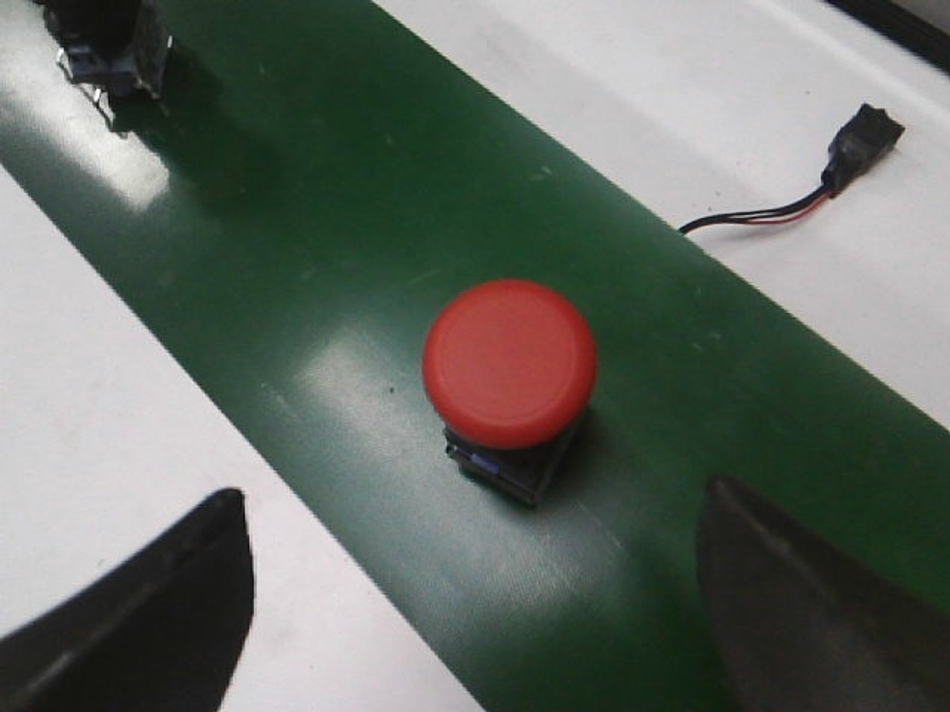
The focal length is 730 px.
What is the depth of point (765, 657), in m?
0.093
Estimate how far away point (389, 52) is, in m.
0.287
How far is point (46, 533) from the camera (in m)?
0.302
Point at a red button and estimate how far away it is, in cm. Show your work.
Pixel: (509, 355)
Edge pixels: (423, 364), (594, 364)
Apparent size = 594 − 423 = 171 px
Physical size ≈ 4.0 cm
Distance = focal length × physical size / apparent size = 730 × 4.0 / 171 = 17.1 cm
